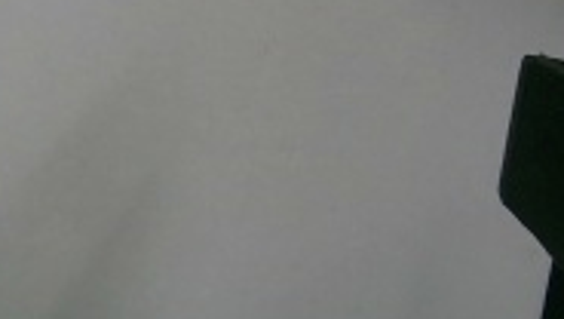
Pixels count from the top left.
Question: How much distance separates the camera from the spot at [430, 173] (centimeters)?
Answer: approximately 23.1 cm

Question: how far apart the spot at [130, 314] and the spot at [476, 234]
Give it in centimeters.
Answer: approximately 11.4 cm

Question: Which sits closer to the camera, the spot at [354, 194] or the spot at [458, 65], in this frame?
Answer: the spot at [354, 194]

